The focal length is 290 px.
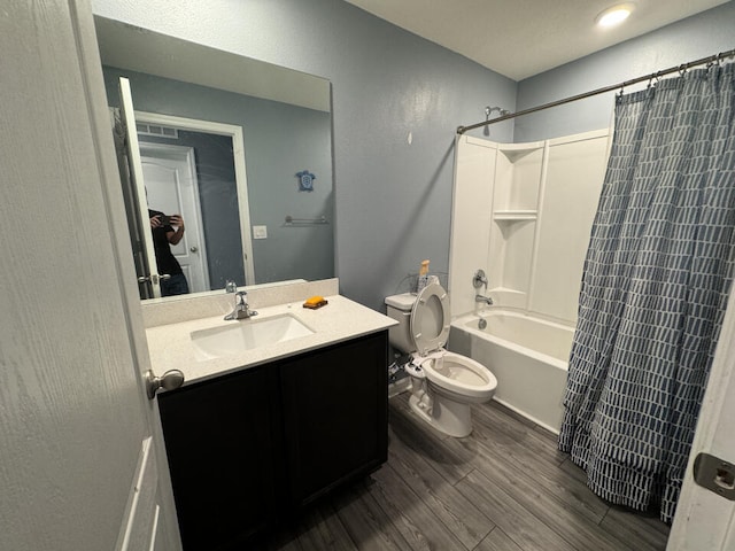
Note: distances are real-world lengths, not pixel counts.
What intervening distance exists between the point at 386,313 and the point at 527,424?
3.89 ft

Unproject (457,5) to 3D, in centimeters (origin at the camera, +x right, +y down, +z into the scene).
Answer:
(50, -150, 162)

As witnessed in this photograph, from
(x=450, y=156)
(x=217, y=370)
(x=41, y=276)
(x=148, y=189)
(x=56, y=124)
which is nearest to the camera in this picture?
(x=41, y=276)

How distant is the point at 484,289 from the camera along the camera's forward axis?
2.67m

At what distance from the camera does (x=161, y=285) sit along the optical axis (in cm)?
136

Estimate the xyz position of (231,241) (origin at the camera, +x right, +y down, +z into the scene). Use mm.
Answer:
(-711, -177, 1529)

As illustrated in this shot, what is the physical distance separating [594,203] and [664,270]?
110 cm

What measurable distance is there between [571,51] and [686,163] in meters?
1.39

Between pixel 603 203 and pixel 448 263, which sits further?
pixel 448 263

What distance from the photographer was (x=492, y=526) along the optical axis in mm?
1321

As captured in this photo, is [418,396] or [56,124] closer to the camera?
[56,124]

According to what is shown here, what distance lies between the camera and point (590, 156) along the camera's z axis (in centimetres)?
216

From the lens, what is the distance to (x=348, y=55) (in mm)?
1651

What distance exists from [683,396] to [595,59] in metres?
2.25

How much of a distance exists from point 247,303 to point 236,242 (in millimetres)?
329

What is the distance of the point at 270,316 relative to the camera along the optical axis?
4.91 ft

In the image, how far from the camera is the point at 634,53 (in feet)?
6.31

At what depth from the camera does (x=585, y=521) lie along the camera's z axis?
134cm

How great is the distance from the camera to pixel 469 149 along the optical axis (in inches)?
90.8

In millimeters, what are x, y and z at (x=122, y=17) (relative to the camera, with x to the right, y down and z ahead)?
(-948, -997, 1132)

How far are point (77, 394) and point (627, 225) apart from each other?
193 centimetres

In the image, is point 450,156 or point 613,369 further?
point 450,156

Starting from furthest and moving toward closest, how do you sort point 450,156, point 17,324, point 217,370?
point 450,156
point 217,370
point 17,324
